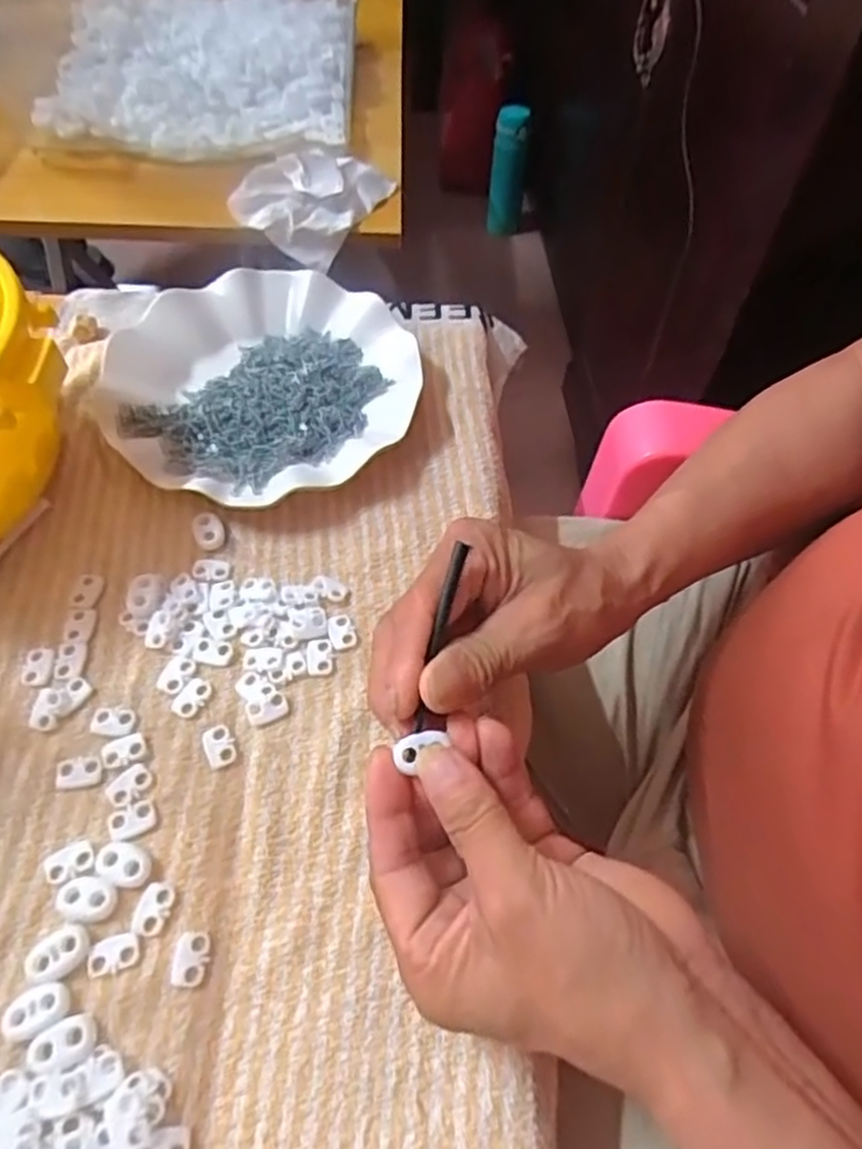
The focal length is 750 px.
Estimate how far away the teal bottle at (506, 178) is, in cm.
143.9
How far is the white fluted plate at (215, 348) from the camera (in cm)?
46.0
